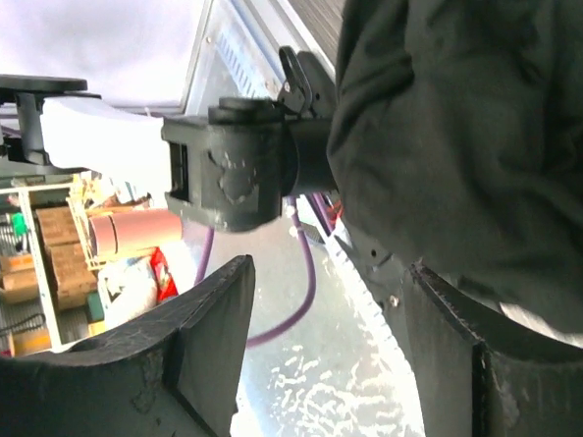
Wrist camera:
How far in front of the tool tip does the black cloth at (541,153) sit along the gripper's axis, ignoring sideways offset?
4.8 centimetres.

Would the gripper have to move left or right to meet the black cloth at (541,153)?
Right.

